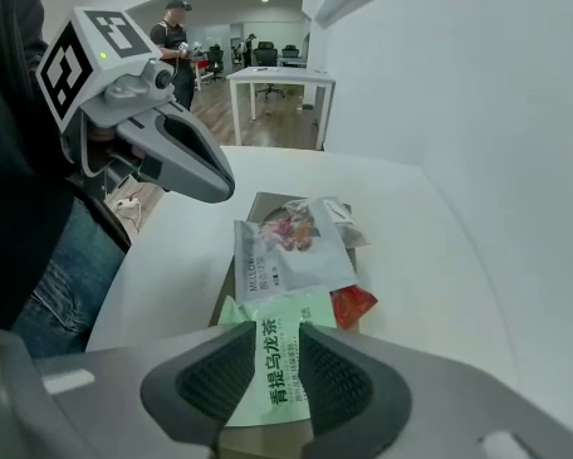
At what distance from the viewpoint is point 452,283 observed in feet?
0.751

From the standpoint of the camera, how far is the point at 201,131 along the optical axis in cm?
16.4

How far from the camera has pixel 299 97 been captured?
135.10 inches

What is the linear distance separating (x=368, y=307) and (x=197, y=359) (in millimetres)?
127

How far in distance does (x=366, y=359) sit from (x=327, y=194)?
0.987 ft

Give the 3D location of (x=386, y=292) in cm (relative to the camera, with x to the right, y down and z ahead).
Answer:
(12.9, 8.1, 22.2)

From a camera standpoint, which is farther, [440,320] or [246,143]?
[246,143]

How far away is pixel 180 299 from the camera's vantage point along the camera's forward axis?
0.665 feet

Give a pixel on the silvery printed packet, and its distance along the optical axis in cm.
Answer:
(285, 253), 15.8 cm

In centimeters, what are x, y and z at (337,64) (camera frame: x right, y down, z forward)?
(46.9, -149.6, 137.8)

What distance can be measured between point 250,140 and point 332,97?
41.86 inches

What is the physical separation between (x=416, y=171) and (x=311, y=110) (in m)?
3.186

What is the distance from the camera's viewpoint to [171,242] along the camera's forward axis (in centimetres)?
25.5

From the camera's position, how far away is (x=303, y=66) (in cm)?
313.4

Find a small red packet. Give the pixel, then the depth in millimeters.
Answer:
(354, 304), 140 millimeters

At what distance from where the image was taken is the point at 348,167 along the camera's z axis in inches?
15.86

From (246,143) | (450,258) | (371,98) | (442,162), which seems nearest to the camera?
(450,258)

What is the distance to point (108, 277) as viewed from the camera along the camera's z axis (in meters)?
0.204

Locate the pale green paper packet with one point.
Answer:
[267, 385]

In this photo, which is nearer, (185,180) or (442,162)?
(185,180)
